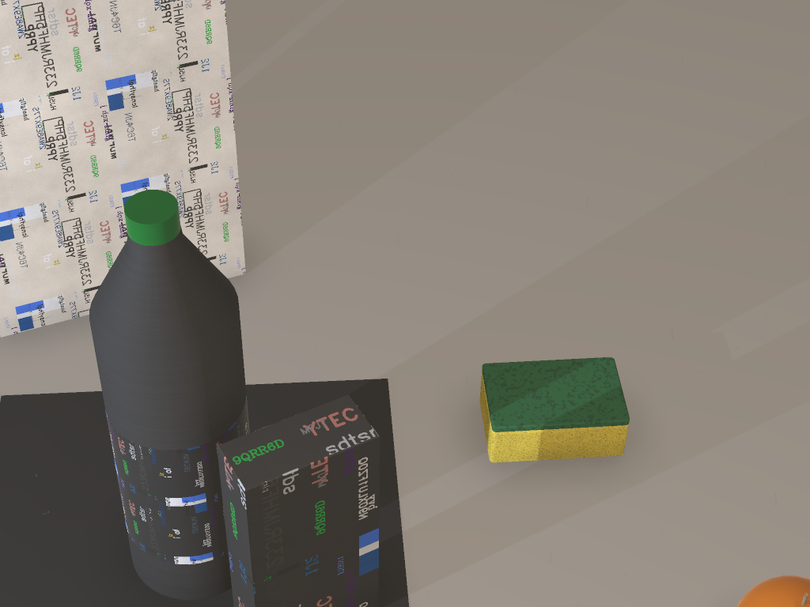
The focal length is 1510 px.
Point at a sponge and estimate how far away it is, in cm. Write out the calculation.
Location: (553, 409)
Edges: (482, 413), (625, 405)
Apparent size = sqrt((625 - 482)**2 + (413 - 405)**2) = 143 px
True size ~ 10.5 cm
Distance = focal length * true size / apparent size = 1510 * 10.5 / 143 = 110.9 cm
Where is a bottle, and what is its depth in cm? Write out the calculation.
Location: (170, 396)
Edges: (104, 400), (245, 388)
Apparent size = sqrt((245 - 104)**2 + (400 - 388)**2) = 142 px
True size ~ 8.5 cm
Distance = focal length * true size / apparent size = 1510 * 8.5 / 142 = 90.4 cm
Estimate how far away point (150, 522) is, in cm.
97.4
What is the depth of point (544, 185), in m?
1.353
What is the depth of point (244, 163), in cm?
136.8
